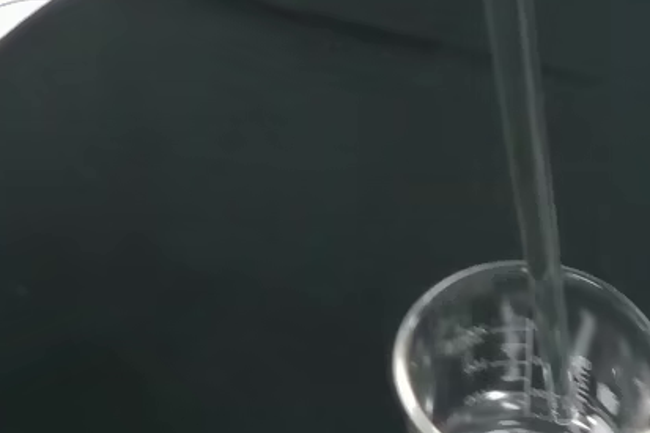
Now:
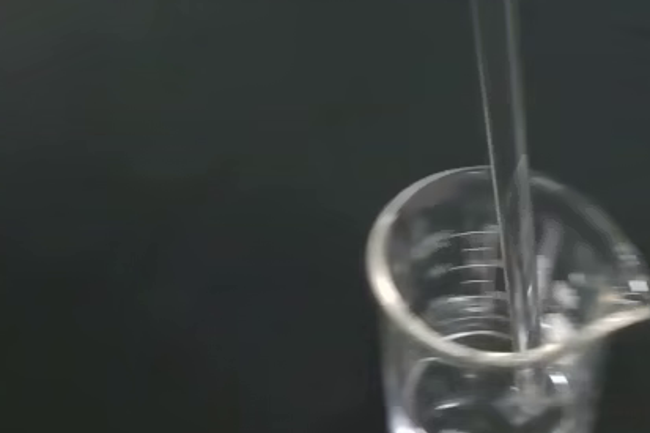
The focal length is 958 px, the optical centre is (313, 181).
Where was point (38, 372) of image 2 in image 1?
out of view
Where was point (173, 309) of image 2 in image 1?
[208, 390]
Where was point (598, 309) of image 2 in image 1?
[639, 416]
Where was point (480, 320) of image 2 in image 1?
[518, 418]
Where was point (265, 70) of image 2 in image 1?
[315, 145]
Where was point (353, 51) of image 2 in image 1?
[405, 127]
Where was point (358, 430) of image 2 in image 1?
out of view
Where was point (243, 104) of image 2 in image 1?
[291, 180]
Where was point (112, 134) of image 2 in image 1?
[160, 207]
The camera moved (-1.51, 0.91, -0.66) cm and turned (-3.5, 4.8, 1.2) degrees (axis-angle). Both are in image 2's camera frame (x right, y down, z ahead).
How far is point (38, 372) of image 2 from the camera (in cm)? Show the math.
Match in image 1: out of view, so can't triangulate
Estimated depth ≈ 36.1 cm
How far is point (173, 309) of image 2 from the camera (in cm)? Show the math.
Match in image 1: (208, 390)
Lens distortion: small
Corrected for the turn = (208, 390) rotated by (3.5, -4.8, -1.2) degrees = (131, 335)
Disparity in x = 131 - 173 = -42 px
Pixels from centre = 131 - 313 = -182 px
Depth = (focal length × move right - pixels from centre × move ahead) / disparity = (958 × (-1.51) - (-182) × (-0.66)) / (-42) = (-1446.58 - 120.12) / (-42) = -1566.7 / (-42) = 37.3 cm
